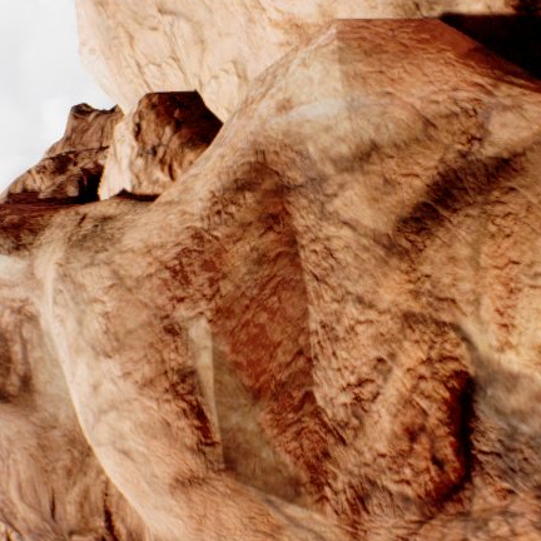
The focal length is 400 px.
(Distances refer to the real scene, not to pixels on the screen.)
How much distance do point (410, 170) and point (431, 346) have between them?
180cm

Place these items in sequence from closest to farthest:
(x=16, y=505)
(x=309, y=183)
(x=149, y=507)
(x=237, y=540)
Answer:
1. (x=309, y=183)
2. (x=237, y=540)
3. (x=149, y=507)
4. (x=16, y=505)

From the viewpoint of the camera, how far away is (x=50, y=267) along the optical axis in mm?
5922

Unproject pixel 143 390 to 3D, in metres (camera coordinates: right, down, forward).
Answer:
(-1.33, 1.24, 4.67)

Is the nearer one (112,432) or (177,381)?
(177,381)

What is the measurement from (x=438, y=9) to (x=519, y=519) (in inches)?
222

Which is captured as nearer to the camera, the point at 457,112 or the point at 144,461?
the point at 457,112

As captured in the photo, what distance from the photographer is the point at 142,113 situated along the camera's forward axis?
897cm

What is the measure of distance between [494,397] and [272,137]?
3.44m

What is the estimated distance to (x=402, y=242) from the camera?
13.4 ft

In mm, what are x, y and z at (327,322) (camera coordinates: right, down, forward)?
(644, 549, 4447)

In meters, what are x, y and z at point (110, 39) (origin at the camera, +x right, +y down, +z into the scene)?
(-4.79, -7.02, 11.99)

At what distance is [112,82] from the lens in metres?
15.2

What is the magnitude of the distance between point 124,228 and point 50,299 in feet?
4.75

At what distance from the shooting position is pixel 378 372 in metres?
4.09

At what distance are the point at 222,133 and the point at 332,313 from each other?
2.64 m

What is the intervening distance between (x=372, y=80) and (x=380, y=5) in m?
2.26

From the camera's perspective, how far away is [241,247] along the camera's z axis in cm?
473

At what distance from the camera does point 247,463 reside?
4341 mm

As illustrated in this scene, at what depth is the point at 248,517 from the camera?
4571mm

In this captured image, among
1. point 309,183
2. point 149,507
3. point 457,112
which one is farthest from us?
point 149,507

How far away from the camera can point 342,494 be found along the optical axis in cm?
413

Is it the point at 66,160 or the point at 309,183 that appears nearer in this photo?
the point at 309,183
